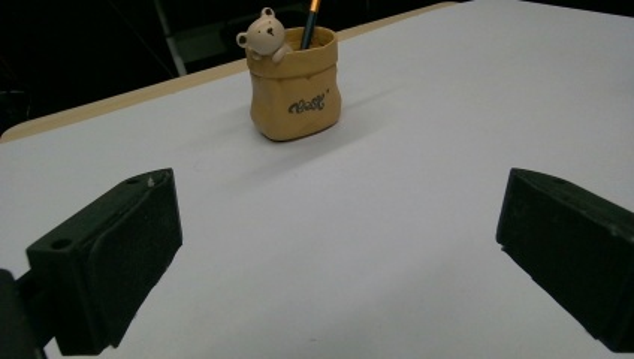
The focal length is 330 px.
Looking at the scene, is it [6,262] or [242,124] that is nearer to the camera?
[6,262]

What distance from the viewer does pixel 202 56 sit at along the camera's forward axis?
1.604 m

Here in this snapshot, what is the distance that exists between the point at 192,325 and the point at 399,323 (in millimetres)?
104

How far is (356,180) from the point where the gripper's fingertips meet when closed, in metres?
0.130

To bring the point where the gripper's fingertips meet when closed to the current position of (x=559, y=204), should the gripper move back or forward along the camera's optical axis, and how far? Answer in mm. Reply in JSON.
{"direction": "back", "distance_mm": 37}

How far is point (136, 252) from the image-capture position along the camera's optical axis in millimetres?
72

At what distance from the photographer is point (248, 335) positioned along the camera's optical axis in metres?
0.158

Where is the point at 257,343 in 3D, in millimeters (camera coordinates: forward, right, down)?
(155, -28, 79)

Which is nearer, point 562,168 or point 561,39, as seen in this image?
point 562,168

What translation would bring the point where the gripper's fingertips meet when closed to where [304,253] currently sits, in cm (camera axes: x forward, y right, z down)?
(8.2, -1.8, 4.2)

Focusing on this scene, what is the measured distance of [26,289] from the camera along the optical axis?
0.057 meters

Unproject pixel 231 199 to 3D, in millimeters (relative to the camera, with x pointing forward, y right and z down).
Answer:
(234, -62, 14)

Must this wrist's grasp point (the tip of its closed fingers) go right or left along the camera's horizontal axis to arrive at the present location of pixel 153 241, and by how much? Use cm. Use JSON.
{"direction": "left", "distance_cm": 4.9}

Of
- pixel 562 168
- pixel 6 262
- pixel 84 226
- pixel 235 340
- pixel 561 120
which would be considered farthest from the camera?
pixel 561 120

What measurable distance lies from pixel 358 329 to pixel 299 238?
0.216ft

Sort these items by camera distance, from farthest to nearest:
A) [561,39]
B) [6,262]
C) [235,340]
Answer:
1. [561,39]
2. [6,262]
3. [235,340]

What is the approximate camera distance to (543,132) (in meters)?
0.269

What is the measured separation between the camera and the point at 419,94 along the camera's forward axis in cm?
33.3

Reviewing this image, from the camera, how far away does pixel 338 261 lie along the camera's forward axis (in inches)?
7.39

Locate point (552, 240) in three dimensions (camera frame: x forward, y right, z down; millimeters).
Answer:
(77, 56, 14)

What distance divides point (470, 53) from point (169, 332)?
0.432 metres

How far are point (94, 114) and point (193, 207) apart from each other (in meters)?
0.281

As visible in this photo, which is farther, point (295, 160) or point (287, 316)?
point (295, 160)

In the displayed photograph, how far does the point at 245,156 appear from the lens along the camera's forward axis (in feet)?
0.900

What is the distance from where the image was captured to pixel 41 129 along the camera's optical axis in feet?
1.265

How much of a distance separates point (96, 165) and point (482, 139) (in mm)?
328

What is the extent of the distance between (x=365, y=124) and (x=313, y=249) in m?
0.145
